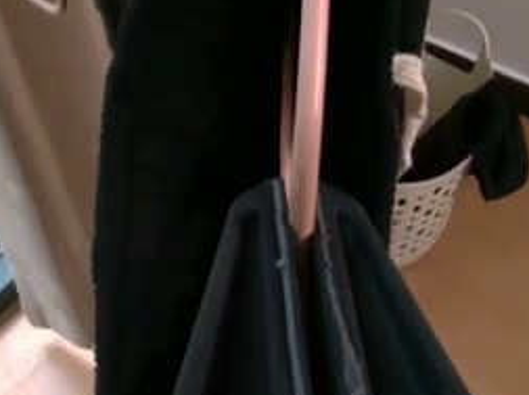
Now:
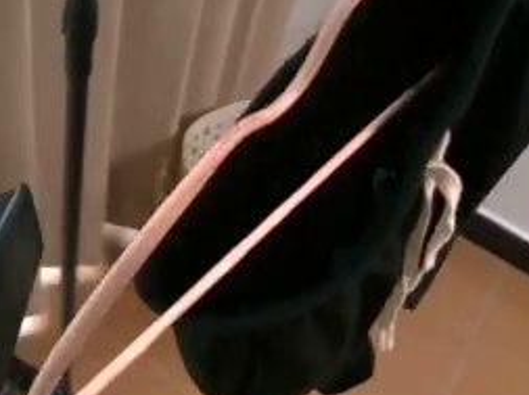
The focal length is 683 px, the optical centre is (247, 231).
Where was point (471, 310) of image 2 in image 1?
out of view
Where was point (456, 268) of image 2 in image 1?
out of view
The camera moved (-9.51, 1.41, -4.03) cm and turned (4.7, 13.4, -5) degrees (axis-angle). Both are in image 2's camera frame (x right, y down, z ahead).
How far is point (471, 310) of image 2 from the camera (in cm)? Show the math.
Match in image 1: out of view, so can't triangulate
Estimated depth: about 165.2 cm
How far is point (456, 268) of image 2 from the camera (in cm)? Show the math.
Match in image 1: out of view, so can't triangulate
Estimated depth: about 174.5 cm
